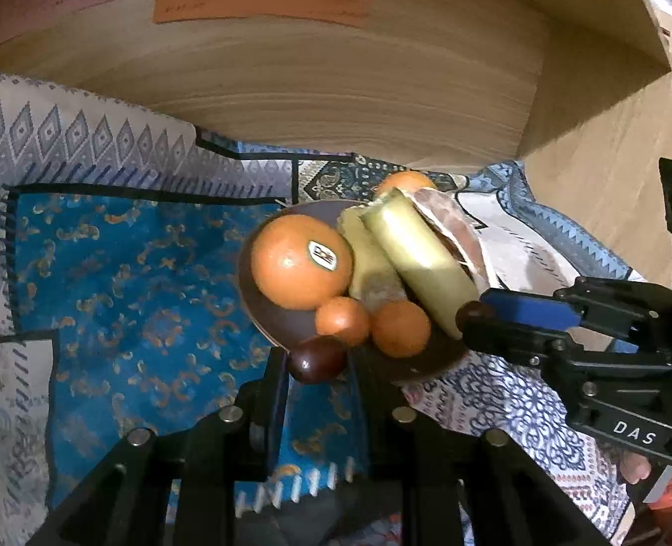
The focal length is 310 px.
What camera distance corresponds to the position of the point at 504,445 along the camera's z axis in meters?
0.062

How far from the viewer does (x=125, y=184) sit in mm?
151

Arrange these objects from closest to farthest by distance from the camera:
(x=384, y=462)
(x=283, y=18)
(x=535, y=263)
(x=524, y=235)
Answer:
(x=384, y=462) < (x=283, y=18) < (x=535, y=263) < (x=524, y=235)

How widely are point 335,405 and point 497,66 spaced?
1.450 ft

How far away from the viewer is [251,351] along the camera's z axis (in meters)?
0.185

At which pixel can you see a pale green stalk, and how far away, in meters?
[418, 261], 0.191 meters

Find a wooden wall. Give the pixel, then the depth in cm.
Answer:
(319, 82), 26.2 cm

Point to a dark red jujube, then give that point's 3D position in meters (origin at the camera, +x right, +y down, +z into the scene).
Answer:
(317, 358), at (-0.007, 0.033, 0.114)

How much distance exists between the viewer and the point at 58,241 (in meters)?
0.130

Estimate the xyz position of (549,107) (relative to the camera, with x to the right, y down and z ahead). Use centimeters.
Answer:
(33.3, -25.4, 33.6)

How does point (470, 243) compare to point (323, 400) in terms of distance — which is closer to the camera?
point (323, 400)

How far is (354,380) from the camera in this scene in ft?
0.323

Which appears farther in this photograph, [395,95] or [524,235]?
[524,235]

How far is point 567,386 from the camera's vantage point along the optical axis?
84 mm

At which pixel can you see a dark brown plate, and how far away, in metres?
(269, 316), 0.188 metres

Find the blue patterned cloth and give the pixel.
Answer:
(129, 296)

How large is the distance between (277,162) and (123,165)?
16.4 centimetres

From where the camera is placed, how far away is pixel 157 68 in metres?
0.189

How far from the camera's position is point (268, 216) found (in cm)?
28.7

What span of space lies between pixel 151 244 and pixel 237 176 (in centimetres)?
11.3

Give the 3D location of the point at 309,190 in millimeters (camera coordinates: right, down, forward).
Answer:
(-27, -86, 309)

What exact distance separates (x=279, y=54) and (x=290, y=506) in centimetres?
33.8
